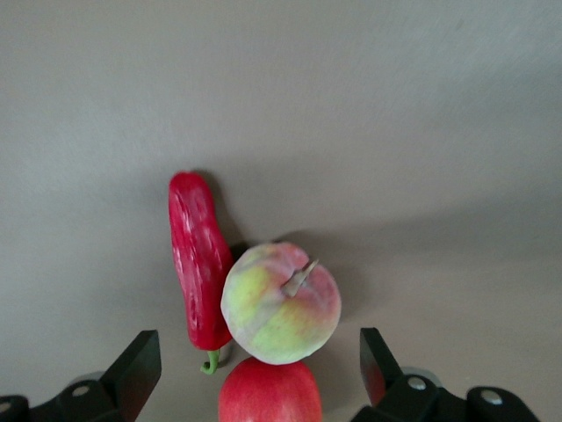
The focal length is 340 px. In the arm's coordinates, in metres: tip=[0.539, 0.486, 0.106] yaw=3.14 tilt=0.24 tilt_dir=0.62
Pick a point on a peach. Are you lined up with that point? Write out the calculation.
Peach: at (282, 301)
Going straight down, the gripper lands at: (280, 288)
Error right in the image ≈ 0.001 m
Error up in the image ≈ -0.007 m
Image right, in the arm's axes = (cos(yaw), sin(yaw)) = (cos(3.14), sin(3.14)) = (-1.000, 0.002)
Image up, in the arm's axes = (-sin(yaw), cos(yaw)) = (-0.002, -1.000)
Move = error right · image right + error up · image up = 0.001 · (-1.000, 0.002) + (-0.007) · (-0.002, -1.000) = (-0.001, 0.007) m
Goal = tip + move = (0.539, 0.486) + (-0.001, 0.007) = (0.538, 0.493) m
Distance to move = √((-0.001)² + 0.007²) = 0.007 m
Lined up (within 0.02 m)? 0.007 < 0.02, so yes
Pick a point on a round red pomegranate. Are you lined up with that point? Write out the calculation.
Round red pomegranate: at (260, 391)
Going straight down, the gripper lands at: (280, 288)
Error right in the image ≈ -0.017 m
Error up in the image ≈ -0.084 m
Image right, in the arm's axes = (cos(yaw), sin(yaw)) = (cos(3.14), sin(3.14)) = (-1.000, 0.002)
Image up, in the arm's axes = (-sin(yaw), cos(yaw)) = (-0.002, -1.000)
Move = error right · image right + error up · image up = -0.017 · (-1.000, 0.002) + (-0.084) · (-0.002, -1.000) = (0.017, 0.084) m
Goal = tip + move = (0.539, 0.486) + (0.017, 0.084) = (0.556, 0.570) m
Distance to move = √(0.017² + 0.084²) = 0.086 m
Lined up (within 0.02 m)? 0.086 ≥ 0.02, so no
